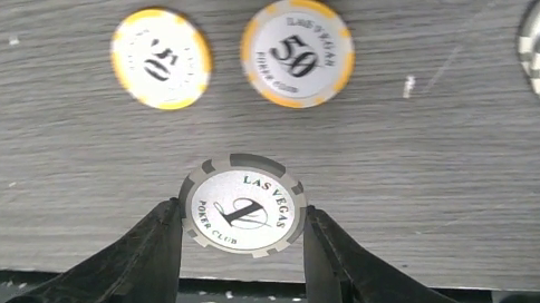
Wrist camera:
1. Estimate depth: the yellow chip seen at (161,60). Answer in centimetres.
18.5 centimetres
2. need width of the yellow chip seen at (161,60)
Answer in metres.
0.040 metres
